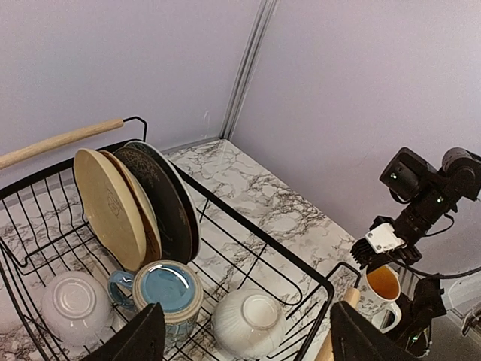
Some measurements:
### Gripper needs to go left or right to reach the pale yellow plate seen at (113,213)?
left

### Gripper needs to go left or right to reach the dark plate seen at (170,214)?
left

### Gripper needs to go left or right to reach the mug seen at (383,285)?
right

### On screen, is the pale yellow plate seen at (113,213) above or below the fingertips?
Above.

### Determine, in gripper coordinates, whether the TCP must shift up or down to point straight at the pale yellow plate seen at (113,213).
down

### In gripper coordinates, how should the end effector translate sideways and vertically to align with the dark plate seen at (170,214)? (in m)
left by 0.103, then down by 0.086

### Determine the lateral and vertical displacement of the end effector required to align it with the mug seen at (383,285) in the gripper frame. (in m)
right by 0.268, then down by 0.261

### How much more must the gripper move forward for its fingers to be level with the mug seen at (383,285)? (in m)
0.242

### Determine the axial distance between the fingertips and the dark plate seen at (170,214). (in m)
0.227

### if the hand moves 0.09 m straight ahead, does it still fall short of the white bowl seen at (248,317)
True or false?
True.

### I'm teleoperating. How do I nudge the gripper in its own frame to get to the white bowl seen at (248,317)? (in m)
right by 0.003, then down by 0.205, then forward by 0.151

